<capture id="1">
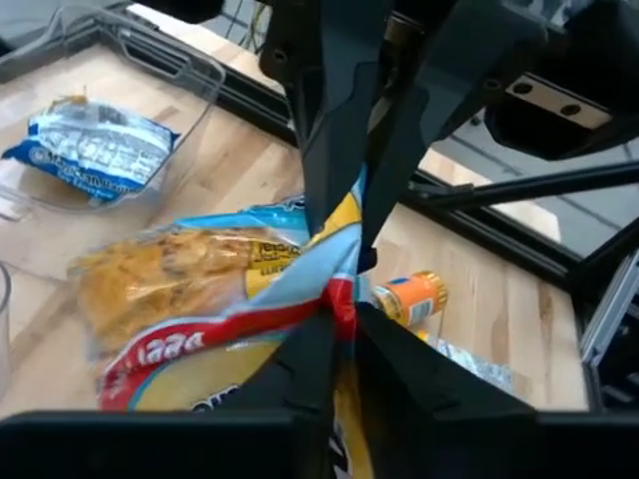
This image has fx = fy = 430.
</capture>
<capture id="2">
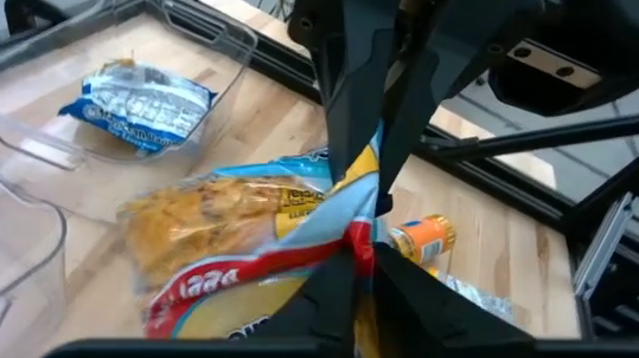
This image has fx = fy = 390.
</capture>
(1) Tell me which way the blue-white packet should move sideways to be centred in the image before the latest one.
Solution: right
